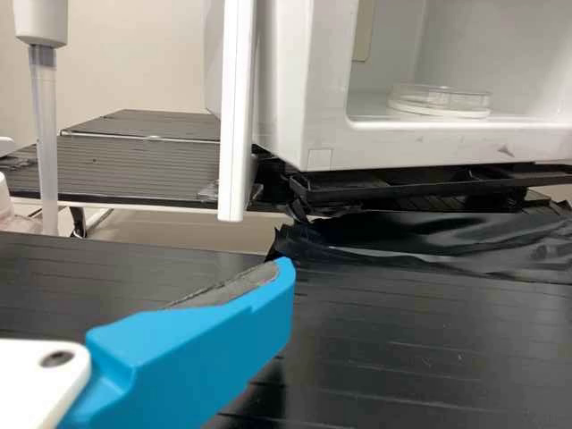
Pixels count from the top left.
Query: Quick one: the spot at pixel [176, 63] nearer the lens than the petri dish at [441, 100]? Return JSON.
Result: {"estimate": false}
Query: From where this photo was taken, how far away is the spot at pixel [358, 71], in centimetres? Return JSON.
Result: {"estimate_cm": 53.6}
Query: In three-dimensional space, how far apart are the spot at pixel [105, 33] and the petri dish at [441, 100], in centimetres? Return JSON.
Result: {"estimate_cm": 77.1}
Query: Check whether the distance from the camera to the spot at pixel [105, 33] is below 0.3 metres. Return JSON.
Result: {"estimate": false}
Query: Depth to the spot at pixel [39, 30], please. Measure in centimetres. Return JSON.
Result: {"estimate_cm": 26.4}
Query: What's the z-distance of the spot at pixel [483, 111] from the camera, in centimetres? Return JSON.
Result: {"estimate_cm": 35.8}
